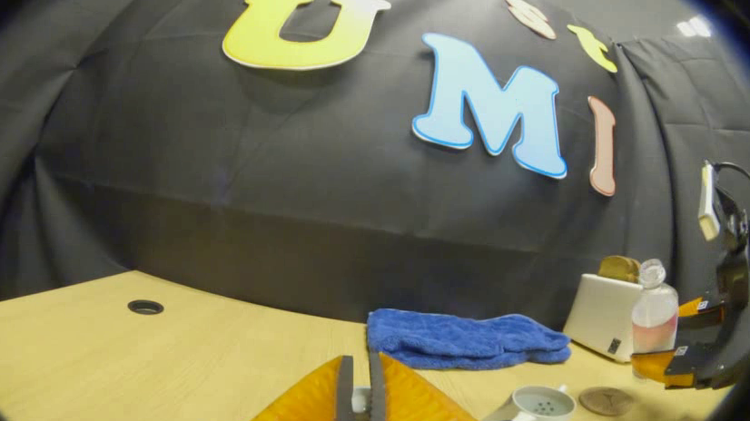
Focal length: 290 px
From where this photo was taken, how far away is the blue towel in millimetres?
373 mm
